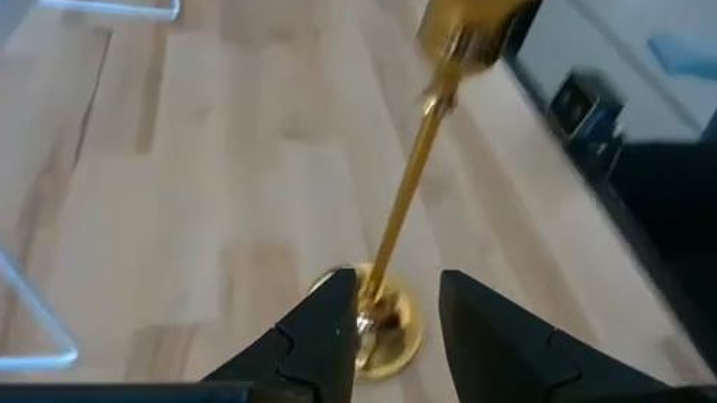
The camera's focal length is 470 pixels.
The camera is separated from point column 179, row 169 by 13.6 in.
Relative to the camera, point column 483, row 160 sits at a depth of 17.5 in.
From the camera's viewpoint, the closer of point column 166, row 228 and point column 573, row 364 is point column 573, row 364.
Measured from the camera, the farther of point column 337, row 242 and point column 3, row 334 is point column 337, row 242.
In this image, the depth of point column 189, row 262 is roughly 11.5 in.
